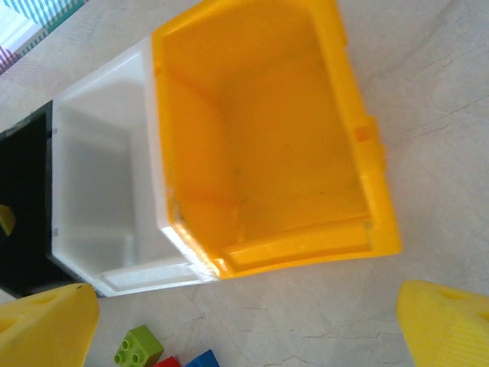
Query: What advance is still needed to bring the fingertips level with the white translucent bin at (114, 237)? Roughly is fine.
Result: 7 inches.
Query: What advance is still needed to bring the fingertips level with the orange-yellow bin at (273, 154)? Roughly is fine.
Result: 6 inches.
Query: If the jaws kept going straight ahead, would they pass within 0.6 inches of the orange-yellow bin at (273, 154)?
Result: No.
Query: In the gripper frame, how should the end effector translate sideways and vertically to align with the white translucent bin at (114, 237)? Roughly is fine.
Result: Left 5 inches, down 4 inches.
